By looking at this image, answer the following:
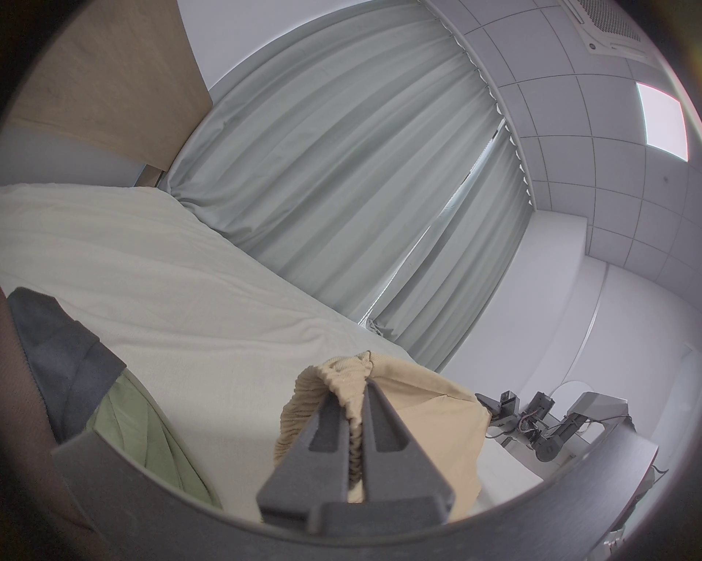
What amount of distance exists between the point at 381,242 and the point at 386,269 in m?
0.19

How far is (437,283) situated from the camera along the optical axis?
1461mm

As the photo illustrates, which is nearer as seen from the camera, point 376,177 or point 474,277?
point 376,177

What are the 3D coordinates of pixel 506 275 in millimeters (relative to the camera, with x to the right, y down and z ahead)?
(1894, -66, 1908)

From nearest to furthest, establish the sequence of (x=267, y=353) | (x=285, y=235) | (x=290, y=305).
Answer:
(x=267, y=353) < (x=290, y=305) < (x=285, y=235)

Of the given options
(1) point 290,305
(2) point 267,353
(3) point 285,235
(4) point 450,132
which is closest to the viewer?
(2) point 267,353

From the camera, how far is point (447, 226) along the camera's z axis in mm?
1339

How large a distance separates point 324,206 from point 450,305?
142.5cm

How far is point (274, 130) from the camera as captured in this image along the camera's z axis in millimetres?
739

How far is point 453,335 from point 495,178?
5.332ft

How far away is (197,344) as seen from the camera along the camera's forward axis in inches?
9.02

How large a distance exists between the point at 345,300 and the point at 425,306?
2.585 feet

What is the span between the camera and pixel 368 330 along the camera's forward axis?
133.4cm

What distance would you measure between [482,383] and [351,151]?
2405mm

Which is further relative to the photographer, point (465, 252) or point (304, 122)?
point (465, 252)

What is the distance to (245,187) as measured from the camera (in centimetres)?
78.9

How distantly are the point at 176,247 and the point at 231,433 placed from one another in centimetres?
48.3

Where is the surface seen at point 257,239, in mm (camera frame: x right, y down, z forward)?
(-481, -215, 909)

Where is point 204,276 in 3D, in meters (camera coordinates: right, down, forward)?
(-0.363, -0.011, 0.399)

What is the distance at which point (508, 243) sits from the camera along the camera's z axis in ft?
5.79

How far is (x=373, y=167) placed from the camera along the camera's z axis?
98.6cm

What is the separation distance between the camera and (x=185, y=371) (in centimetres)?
17.8

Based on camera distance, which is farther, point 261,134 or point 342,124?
point 342,124
